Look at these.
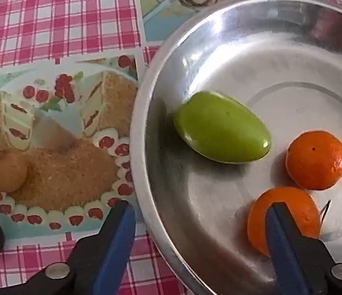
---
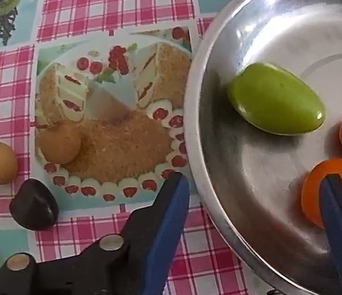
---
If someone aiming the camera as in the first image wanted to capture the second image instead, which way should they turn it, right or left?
left
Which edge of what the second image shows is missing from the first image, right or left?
left
